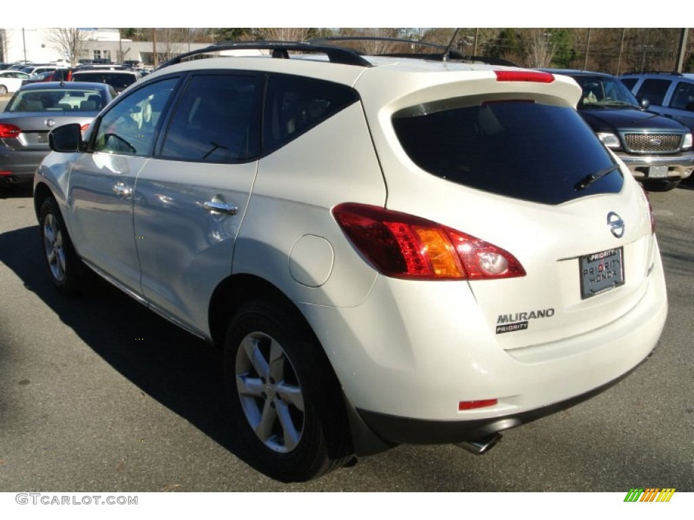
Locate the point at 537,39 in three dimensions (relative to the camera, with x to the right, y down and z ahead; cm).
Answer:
(1099, -1271, 3838)

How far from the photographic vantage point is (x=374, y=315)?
2.36 meters

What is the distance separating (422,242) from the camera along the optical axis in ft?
7.68

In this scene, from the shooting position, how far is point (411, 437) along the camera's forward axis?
2434 mm

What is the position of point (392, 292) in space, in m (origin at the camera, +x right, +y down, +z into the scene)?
(0.16, 0.11, 2.33)

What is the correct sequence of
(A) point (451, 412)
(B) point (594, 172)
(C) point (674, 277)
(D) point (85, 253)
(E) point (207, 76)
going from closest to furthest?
(A) point (451, 412), (B) point (594, 172), (E) point (207, 76), (D) point (85, 253), (C) point (674, 277)

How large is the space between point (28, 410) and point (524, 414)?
8.56 ft

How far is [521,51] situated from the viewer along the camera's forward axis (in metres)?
45.0

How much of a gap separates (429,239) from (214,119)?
1534 millimetres

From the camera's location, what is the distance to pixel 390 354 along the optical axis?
2.34 m

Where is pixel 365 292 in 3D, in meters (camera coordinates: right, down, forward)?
(0.07, 0.12, 2.38)

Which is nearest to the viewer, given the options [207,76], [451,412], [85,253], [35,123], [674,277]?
[451,412]

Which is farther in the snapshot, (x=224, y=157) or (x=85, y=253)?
(x=85, y=253)

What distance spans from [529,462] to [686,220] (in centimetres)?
643

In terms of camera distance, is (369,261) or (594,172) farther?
(594,172)

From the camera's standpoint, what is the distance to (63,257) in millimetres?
5129

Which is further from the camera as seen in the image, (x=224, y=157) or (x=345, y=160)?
(x=224, y=157)

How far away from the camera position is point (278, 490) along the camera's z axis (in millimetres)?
2881

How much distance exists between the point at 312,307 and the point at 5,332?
3.07m

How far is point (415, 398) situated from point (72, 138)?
3.40 metres

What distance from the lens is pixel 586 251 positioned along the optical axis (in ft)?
8.43

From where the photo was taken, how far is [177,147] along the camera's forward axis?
11.7 feet

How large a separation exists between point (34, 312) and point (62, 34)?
49769mm
